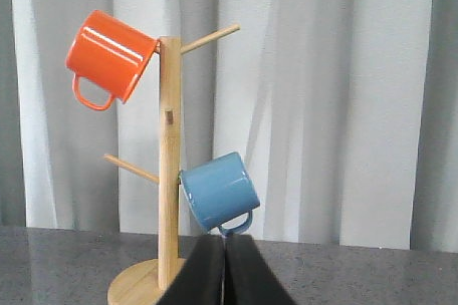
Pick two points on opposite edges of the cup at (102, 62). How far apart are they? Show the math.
Actual size ≈ 6.6 cm
Edge pixels: (71, 46), (137, 81)
Size in pixels = √((137 - 71)² + (81 - 46)²) = 75 px
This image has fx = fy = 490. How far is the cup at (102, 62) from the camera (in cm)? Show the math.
Depth = focal length · actual size / size in pixels = 490 · 6.6 / 75 = 43.1 cm
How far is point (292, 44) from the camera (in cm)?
61.9
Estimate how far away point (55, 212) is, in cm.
71.6
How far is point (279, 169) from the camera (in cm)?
67.4
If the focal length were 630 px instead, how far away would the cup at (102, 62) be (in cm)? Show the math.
Depth = focal length · actual size / size in pixels = 630 · 6.6 / 75 = 55.4 cm
